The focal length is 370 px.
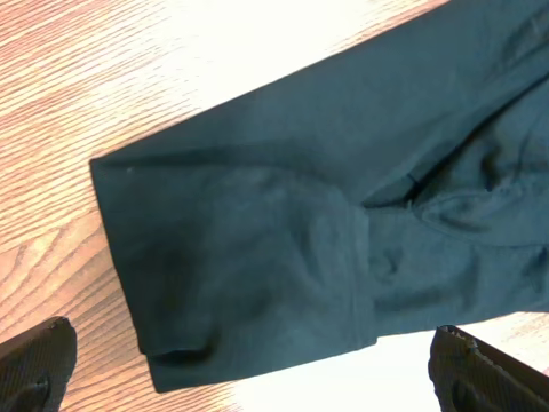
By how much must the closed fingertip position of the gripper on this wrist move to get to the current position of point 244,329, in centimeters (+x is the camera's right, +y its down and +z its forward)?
(-1.8, 6.4, 20.0)

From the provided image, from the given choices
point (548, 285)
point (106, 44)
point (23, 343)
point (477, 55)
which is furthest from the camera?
point (548, 285)

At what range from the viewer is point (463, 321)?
32.1cm

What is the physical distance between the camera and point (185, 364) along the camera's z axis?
0.297m

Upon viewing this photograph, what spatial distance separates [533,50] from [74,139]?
0.358 metres

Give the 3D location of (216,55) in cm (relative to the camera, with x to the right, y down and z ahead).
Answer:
(-4.3, -11.1, 27.1)

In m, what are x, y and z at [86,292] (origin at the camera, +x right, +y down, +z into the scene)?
(-0.147, 0.067, 0.281)

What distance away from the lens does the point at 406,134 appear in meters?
0.296

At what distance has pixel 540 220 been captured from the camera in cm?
31.0

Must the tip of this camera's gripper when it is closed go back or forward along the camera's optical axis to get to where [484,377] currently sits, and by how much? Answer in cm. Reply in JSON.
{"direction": "back", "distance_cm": 1.9}

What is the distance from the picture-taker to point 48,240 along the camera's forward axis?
272 mm

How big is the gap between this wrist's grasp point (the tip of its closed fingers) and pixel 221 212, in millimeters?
196

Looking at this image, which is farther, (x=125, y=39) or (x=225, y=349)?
(x=225, y=349)

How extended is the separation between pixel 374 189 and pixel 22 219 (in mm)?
271

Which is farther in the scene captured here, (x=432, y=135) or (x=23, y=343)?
(x=432, y=135)

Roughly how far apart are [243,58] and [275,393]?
0.890 ft

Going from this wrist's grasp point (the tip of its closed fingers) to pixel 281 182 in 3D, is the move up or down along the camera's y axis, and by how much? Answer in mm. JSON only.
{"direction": "up", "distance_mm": 52}

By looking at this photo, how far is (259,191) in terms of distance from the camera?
0.941ft

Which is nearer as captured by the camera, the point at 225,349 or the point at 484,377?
the point at 484,377

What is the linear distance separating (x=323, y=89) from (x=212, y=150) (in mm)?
96

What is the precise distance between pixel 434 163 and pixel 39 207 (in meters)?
0.307

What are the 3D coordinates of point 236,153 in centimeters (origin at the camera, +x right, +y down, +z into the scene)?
(-2.9, -4.0, 28.2)

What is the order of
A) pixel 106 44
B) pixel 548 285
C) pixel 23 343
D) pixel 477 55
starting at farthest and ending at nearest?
pixel 548 285 > pixel 477 55 > pixel 106 44 > pixel 23 343

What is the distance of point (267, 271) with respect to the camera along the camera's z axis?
293 mm

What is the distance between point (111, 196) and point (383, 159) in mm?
211

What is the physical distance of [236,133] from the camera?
28.0 centimetres

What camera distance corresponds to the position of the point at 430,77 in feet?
0.957
